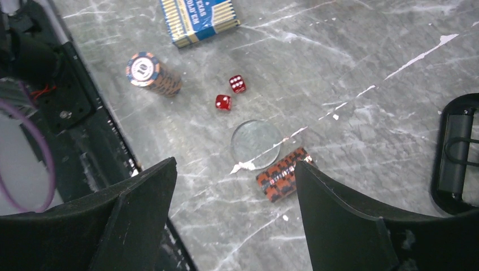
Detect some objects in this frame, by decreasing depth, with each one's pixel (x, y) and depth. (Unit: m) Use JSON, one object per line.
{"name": "clear round disc", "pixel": [251, 138], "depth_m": 0.318}
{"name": "red die", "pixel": [223, 102], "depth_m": 0.312}
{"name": "red die", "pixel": [237, 83], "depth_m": 0.310}
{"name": "brown patterned box", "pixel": [278, 181], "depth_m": 0.276}
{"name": "poker chip stack", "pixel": [144, 70], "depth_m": 0.274}

